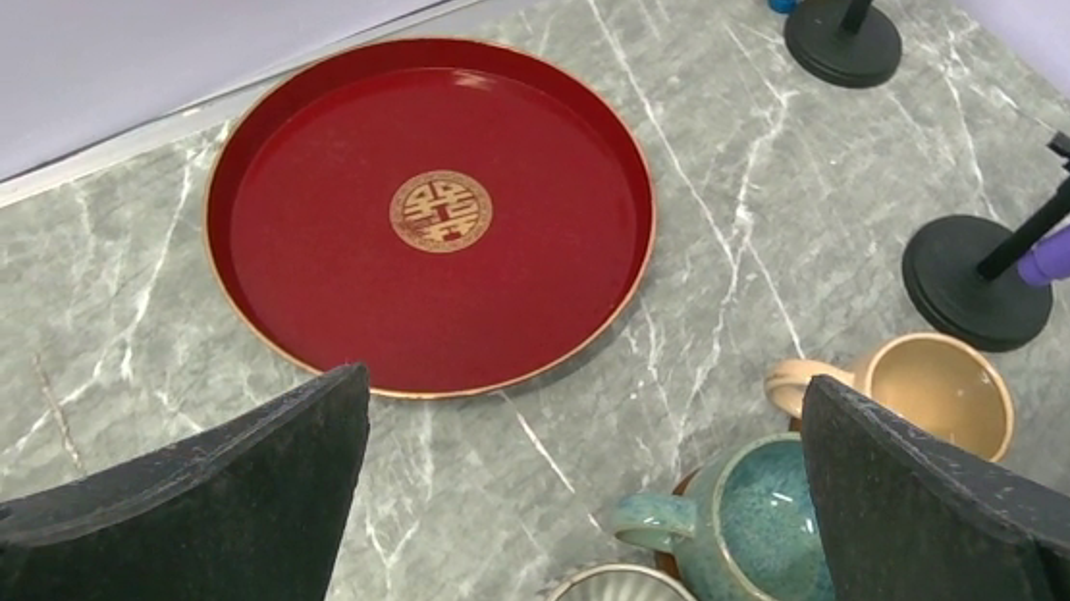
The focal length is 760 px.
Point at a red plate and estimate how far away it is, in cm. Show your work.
Position in the image: (430, 207)
Opposite edges: (207, 217), (654, 217)
Apparent size = 654 - 207 = 447 px
Actual size: about 30.1 cm
Depth = focal length * actual size / apparent size = 760 * 30.1 / 447 = 51.2 cm
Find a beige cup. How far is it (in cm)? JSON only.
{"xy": [928, 378], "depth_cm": 46.5}
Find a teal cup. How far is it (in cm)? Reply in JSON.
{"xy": [722, 544], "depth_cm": 36.0}
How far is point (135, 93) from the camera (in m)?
0.539
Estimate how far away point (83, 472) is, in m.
0.423
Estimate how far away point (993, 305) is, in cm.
55.0
